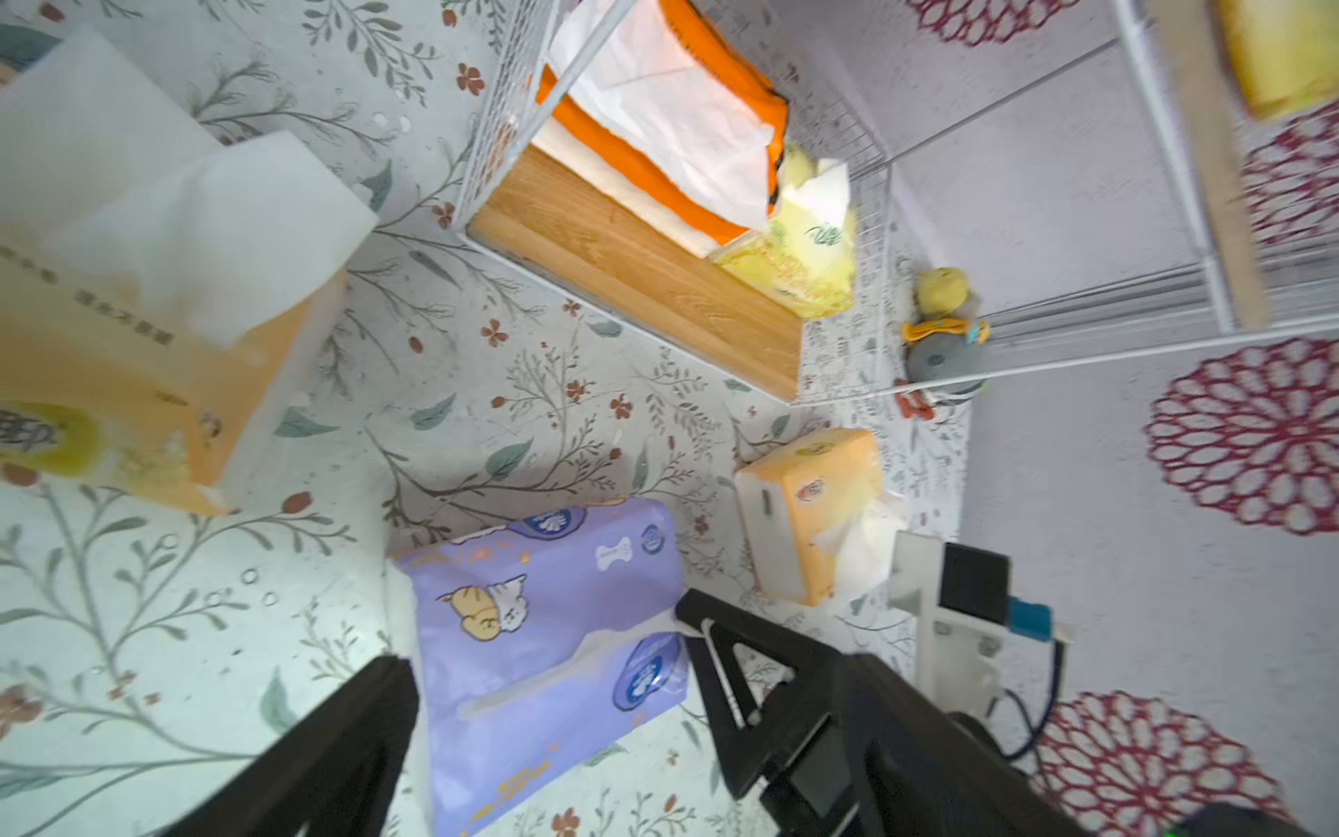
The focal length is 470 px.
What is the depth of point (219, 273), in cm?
13.4
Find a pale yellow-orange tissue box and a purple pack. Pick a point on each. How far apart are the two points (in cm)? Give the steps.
Pale yellow-orange tissue box: at (802, 492), depth ≈ 34.2 cm
Purple pack: at (551, 579), depth ≈ 21.5 cm
Gap in the image plane ≈ 16.1 cm
Depth gap = 34.2 - 21.5 = 12.7 cm
Total distance = √(gap in the image plane² + depth gap²) = √(16.1² + 12.7²) = 20.5 cm
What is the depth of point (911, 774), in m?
0.072
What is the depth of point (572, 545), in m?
0.226
